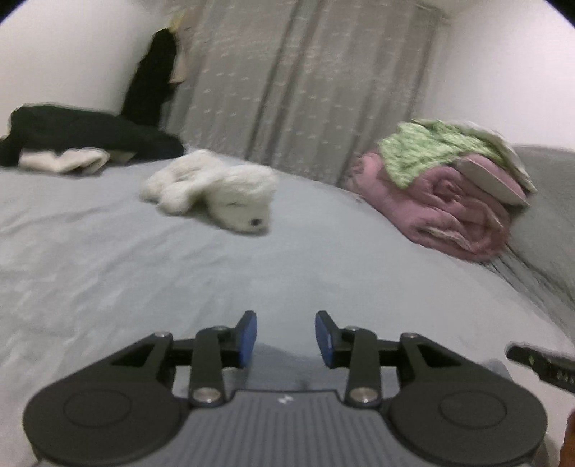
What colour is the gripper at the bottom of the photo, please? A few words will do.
Black or dark grey

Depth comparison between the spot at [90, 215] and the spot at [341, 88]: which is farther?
spot at [341, 88]

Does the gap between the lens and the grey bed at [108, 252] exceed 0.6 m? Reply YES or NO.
NO

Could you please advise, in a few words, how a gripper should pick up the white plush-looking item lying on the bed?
Grasp its middle gently, then lift.

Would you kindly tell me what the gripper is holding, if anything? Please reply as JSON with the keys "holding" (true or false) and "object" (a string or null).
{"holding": false, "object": null}

